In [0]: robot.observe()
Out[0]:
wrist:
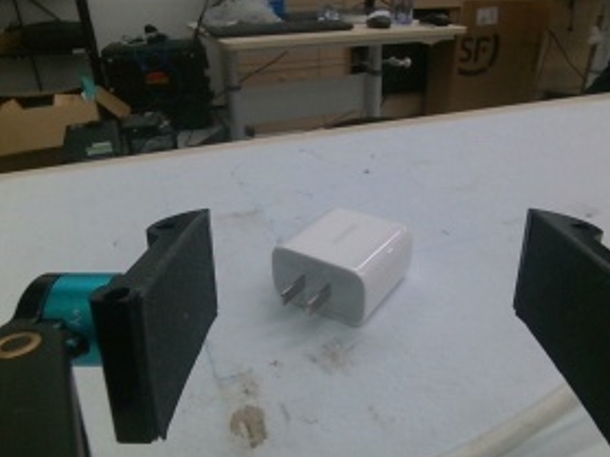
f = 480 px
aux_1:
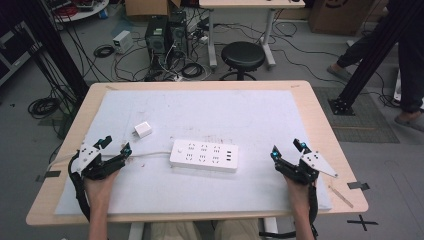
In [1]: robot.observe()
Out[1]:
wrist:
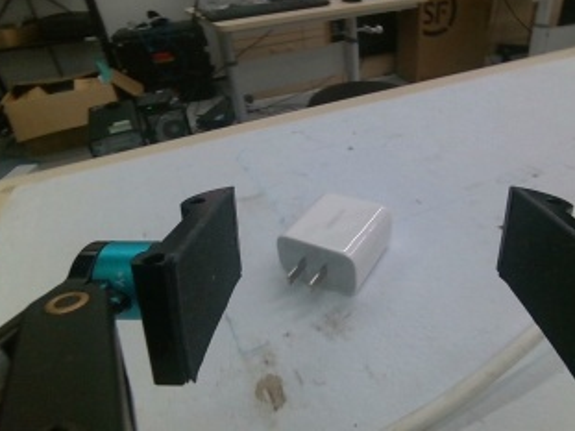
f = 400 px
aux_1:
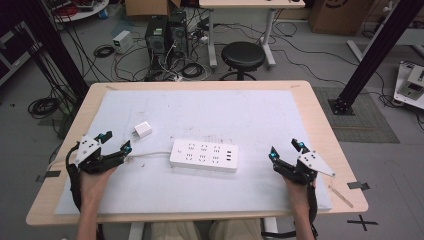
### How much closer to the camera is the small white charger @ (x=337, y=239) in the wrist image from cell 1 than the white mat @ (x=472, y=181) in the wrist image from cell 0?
13.4 cm.

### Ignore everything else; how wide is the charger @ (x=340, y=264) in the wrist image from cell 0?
5.3 cm.

